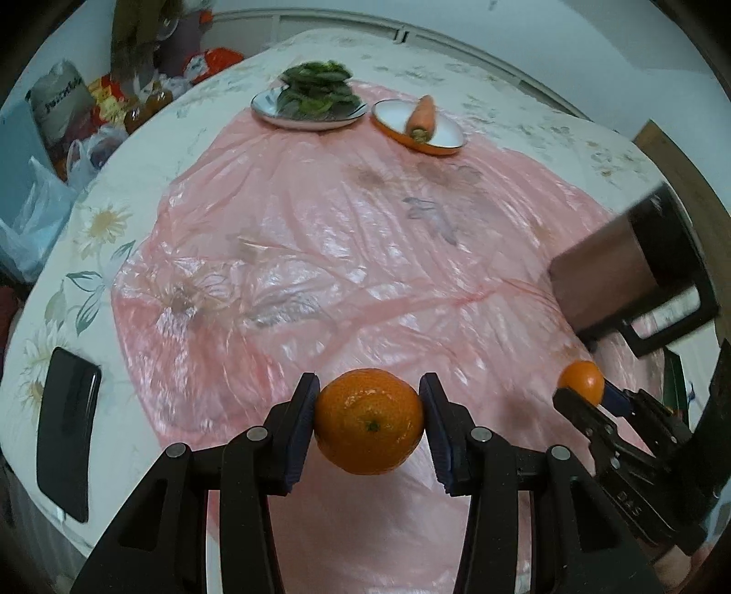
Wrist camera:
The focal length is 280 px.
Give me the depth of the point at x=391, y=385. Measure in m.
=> About 0.096 m.
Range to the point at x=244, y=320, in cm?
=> About 21.0 cm.
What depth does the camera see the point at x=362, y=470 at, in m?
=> About 0.089 m.
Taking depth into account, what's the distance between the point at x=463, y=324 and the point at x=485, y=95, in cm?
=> About 90.4 cm.
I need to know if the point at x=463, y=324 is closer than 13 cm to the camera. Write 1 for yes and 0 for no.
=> 0
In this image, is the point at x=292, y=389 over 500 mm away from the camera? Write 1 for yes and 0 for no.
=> 0
